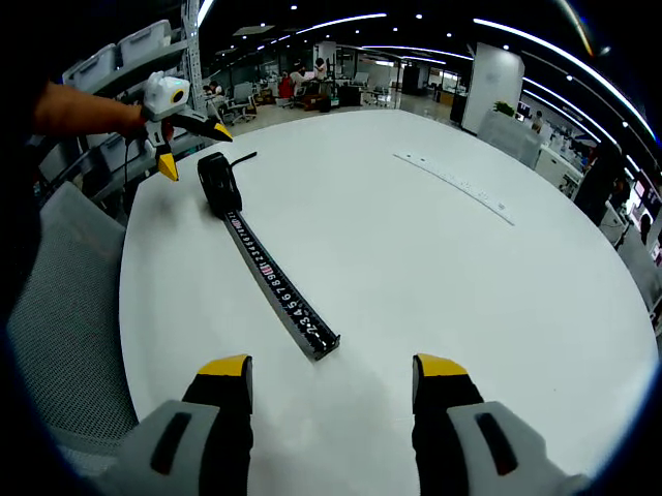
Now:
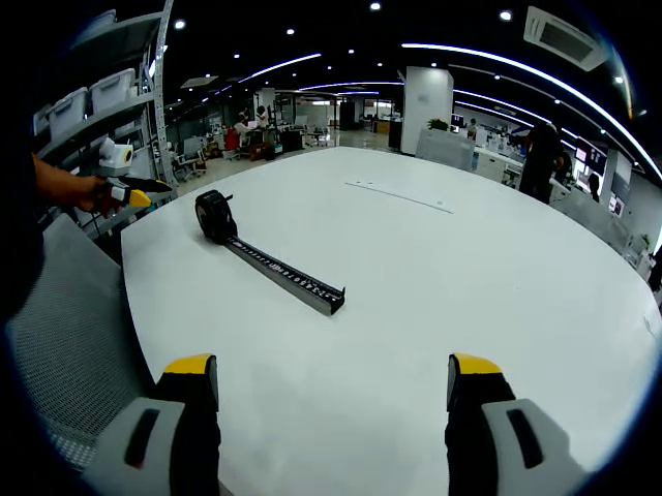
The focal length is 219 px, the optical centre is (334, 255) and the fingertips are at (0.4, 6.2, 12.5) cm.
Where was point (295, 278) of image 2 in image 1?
[280, 289]
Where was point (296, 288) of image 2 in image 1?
[278, 303]
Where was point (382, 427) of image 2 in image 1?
out of view
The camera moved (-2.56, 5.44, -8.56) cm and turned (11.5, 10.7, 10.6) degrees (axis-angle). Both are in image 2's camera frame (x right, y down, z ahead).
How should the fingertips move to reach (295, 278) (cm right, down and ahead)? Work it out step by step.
Match in image 1: (280, 289)
Lens distortion: small
Without the rotation = (280, 289) rotated by (-11.5, -10.7, -10.6) degrees = (242, 355)
Disparity in y = 355 - 278 = 77 px
Pixels from centre = 355 - 255 = 100 px
Depth = (focal length * move down - pixels from centre * move ahead) / disparity = (219 * 5.44 - 100 * (-8.56)) / 77 = (1191.36 - (-856)) / 77 = 2047.36 / 77 = 26.6 cm
Right of the camera = (x - centre x) * depth / focal length = (295 - 334) * 26.6 / 219 = -4.7 cm
Down from the camera = (y - centre y) * depth / focal length = (278 - 255) * 26.6 / 219 = 2.8 cm
Offset = (right, down, depth) - fingertips = (-4.7, 2.8, 26.6) - (0.4, 6.2, 12.5) = (-5.1, -3.4, 14.1) cm
If I closed now, would that point be between the fingertips? no
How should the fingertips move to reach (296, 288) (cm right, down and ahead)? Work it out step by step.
Match in image 1: (278, 303)
Lens distortion: small
Without the rotation = (278, 303) rotated by (-11.5, -10.7, -10.6) degrees = (242, 372)
Disparity in y = 372 - 288 = 84 px
Pixels from centre = 372 - 255 = 117 px
Depth = (focal length * move down - pixels from centre * move ahead) / disparity = (219 * 5.44 - 117 * (-8.56)) / 84 = (1191.36 - (-1001.52)) / 84 = 2192.88 / 84 = 26.1 cm
Right of the camera ~ -4.6 cm
Down from the camera ~ 4.1 cm
Offset = (right, down, depth) - fingertips = (-4.6, 4.1, 26.1) - (0.4, 6.2, 12.5) = (-5.0, -2.1, 13.6) cm
If I closed now, would that point be between the fingertips? no
